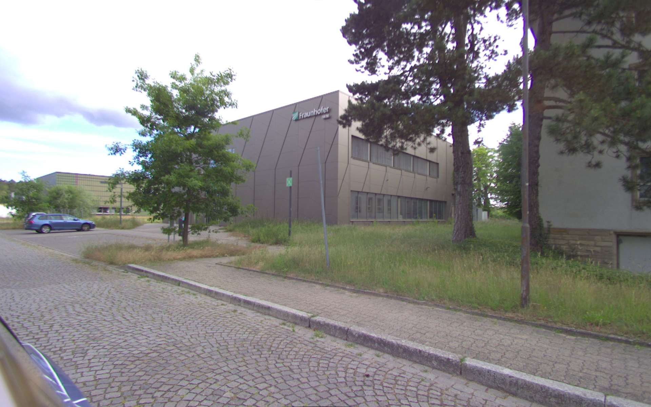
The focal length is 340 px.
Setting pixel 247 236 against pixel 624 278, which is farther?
pixel 247 236

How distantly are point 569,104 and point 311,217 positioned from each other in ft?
63.8

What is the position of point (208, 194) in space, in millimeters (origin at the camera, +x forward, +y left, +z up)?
(12381, 4120, 270)

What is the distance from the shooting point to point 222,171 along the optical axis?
40.2 ft

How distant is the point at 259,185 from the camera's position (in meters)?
29.4

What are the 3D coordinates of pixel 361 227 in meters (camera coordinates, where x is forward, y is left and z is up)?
(22.84, -2.81, -1.63)

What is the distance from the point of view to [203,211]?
12.3 meters

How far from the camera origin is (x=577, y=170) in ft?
48.7

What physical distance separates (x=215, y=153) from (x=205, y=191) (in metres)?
1.96

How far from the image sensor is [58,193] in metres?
65.9

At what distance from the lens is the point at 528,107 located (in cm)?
483

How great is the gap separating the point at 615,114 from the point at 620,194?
9.80m

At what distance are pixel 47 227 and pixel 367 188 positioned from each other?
980 inches

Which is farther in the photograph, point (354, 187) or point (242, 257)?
point (354, 187)

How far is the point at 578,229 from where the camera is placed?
48.3ft

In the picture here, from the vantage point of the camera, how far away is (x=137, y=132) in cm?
1139

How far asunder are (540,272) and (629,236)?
994cm

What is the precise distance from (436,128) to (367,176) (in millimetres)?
16826

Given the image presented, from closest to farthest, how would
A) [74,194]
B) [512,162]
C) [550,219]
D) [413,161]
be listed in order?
[550,219] → [413,161] → [512,162] → [74,194]

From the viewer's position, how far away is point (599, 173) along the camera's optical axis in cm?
1433

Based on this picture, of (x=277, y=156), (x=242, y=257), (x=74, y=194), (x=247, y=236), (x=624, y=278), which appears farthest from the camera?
(x=74, y=194)

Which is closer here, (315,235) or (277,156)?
(315,235)

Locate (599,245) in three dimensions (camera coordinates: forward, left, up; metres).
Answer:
(14.23, -11.74, -1.78)
